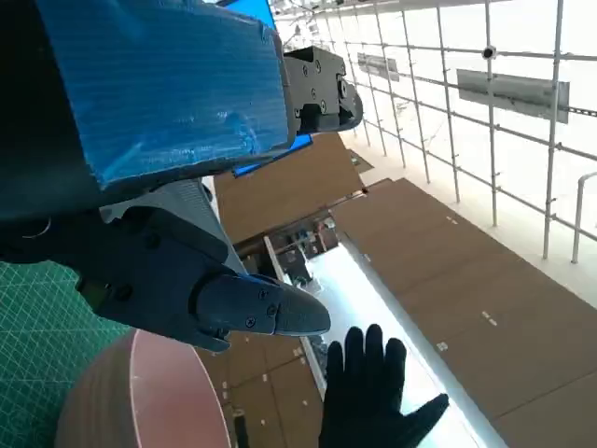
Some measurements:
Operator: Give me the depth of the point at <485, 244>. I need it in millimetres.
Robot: 2676 millimetres from the camera.
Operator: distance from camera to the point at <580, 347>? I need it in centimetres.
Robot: Maybe 184.1 centimetres.
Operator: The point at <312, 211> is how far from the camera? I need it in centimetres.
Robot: I'd estimate 425.0 centimetres.
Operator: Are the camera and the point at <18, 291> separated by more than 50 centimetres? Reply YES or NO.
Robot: NO
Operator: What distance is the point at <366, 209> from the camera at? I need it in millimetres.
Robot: It's 3584 millimetres away.
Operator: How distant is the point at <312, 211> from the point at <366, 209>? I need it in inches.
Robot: About 32.6 inches apart.
